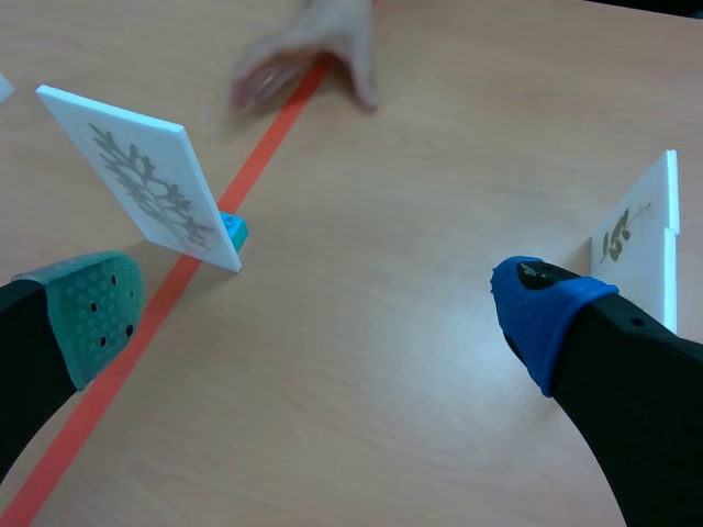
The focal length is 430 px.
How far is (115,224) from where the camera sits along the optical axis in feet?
1.24

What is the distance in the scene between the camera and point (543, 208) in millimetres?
376

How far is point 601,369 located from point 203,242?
297 mm

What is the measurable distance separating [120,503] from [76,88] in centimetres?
42.7

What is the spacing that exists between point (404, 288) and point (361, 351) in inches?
2.43

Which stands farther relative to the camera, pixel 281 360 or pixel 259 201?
pixel 259 201

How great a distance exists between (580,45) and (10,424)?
0.58 m

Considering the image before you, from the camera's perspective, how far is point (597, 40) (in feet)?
1.59

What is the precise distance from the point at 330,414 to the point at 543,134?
327 millimetres

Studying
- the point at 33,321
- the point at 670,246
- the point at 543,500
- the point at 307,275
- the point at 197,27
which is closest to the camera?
the point at 33,321

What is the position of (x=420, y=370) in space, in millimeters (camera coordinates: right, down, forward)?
(45, 79, 311)

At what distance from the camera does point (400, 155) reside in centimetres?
40.8

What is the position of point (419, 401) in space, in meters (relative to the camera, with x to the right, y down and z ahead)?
(0.043, 0.098, 0.301)

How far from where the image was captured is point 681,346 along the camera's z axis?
63 mm

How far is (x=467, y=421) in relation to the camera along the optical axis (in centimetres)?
29.4

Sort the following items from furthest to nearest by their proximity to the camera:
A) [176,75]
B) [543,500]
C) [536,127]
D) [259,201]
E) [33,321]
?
[176,75], [536,127], [259,201], [543,500], [33,321]

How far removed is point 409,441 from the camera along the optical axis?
0.946ft

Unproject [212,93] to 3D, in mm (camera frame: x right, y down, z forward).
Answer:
(-156, -179, 456)

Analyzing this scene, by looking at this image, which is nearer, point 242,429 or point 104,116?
point 104,116

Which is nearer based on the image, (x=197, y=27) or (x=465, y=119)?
(x=465, y=119)

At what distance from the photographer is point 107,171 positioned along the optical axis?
0.28m

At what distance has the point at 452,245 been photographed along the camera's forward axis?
36.0 centimetres

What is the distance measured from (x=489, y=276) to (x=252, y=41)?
385 mm
